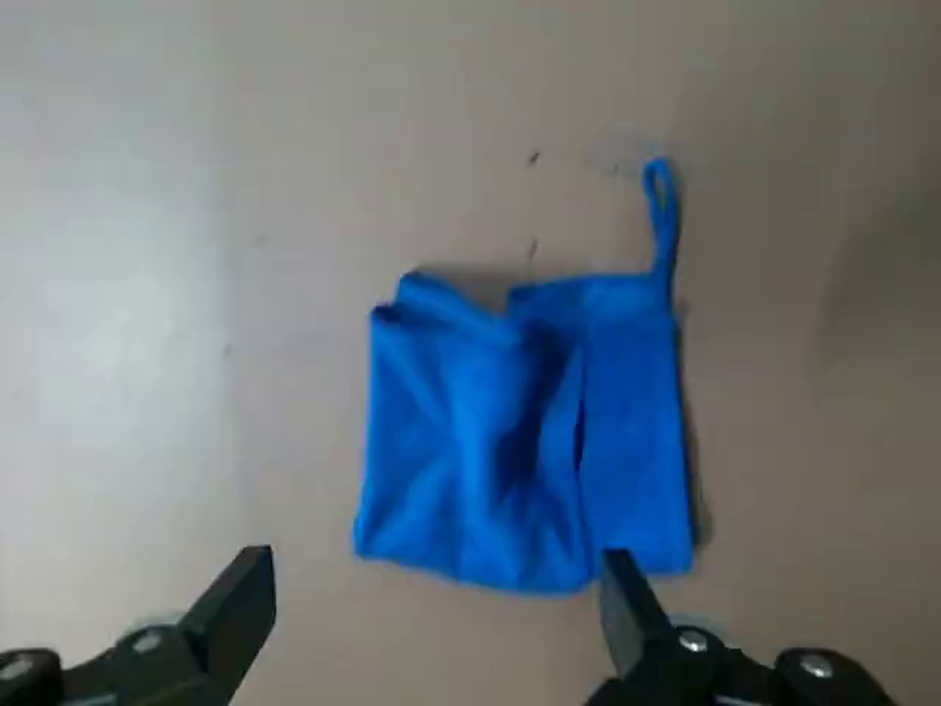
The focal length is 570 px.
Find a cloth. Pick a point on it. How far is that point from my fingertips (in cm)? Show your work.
Where the fingertips would meet: at (441, 555), depth: about 15.6 cm
Cloth: at (524, 434), depth: about 24.9 cm
Ahead = object depth - fingertip depth = 24.9 - 15.6 = 9.3 cm
Right of the fingertips: about 3.1 cm
Down from the fingertips: about -2.0 cm
Distance = sqrt(ahead^2 + right^2 + down^2) = sqrt(9.3^2 + 3.1^2 + (-2.0)^2) = 10.0 cm
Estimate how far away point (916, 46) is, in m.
0.206
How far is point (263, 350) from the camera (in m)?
0.265
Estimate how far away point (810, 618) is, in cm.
29.0
